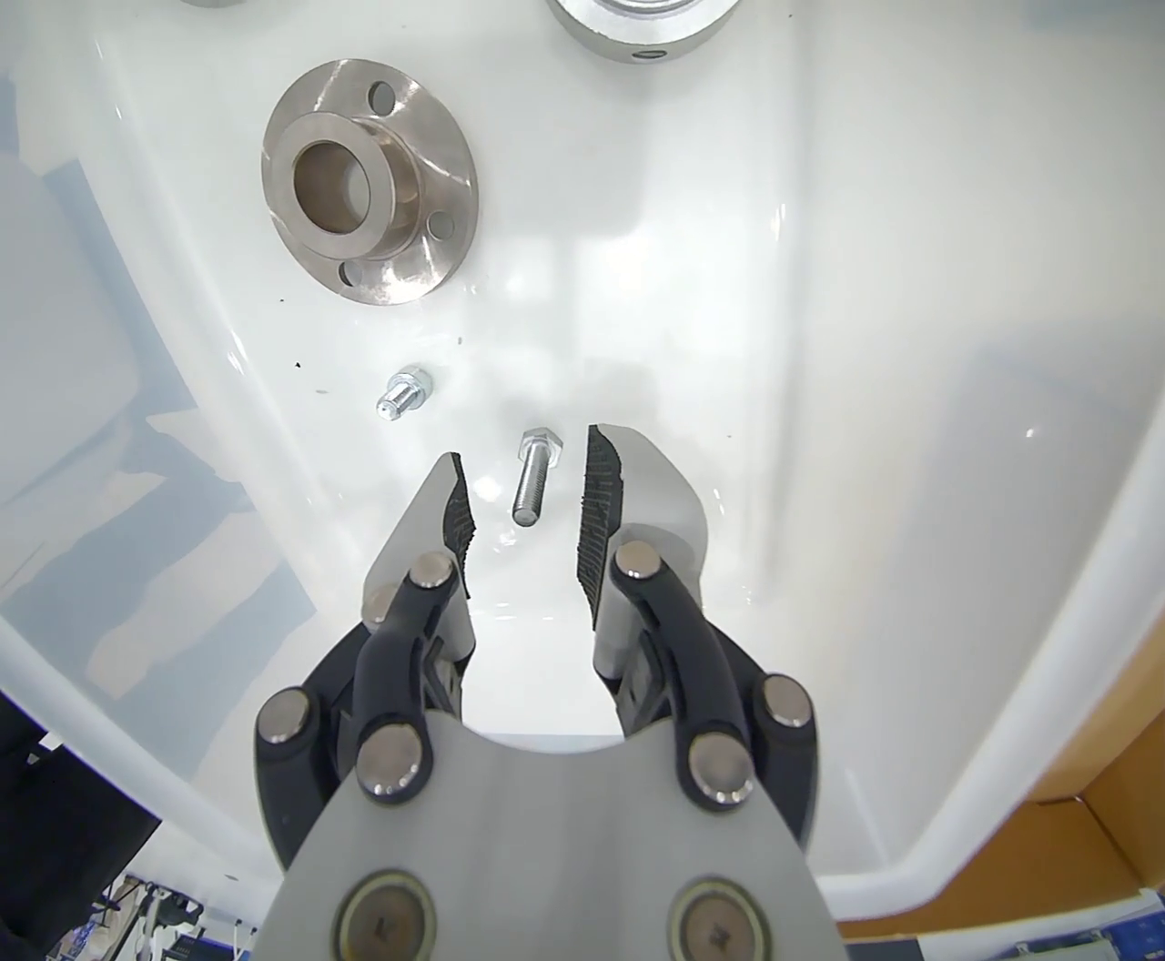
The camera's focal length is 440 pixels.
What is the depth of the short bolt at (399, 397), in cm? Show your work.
Actual size: about 2.1 cm
Edge pixels: (380, 417), (426, 371)
Size in the image = sqrt((426 - 380)^2 + (417 - 371)^2) = 65 px
Depth = focal length * actual size / size in the image = 440 * 2.1 / 65 = 14.2 cm
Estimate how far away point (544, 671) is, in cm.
23.1
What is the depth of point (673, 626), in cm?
7.6
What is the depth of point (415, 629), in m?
0.075
